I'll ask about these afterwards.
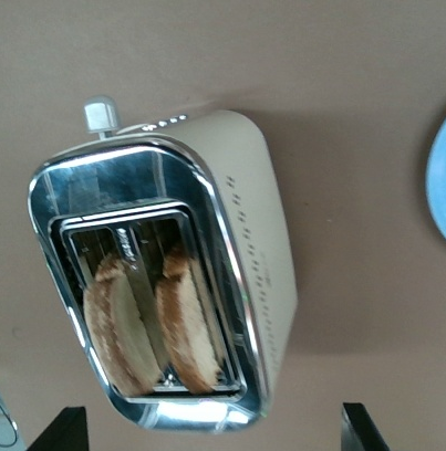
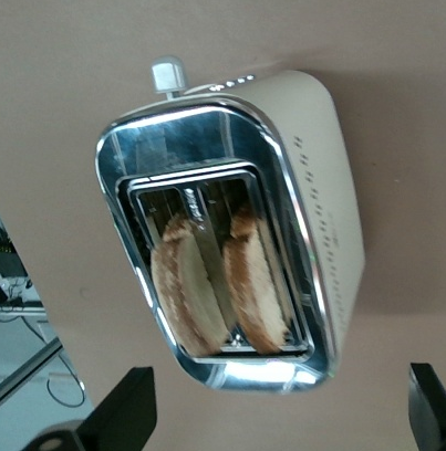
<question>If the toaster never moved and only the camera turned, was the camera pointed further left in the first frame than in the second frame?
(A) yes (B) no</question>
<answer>(B)</answer>
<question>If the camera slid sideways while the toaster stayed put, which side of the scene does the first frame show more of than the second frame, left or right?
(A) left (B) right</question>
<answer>(B)</answer>
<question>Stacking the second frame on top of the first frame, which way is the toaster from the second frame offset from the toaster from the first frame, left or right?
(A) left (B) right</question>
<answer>(B)</answer>
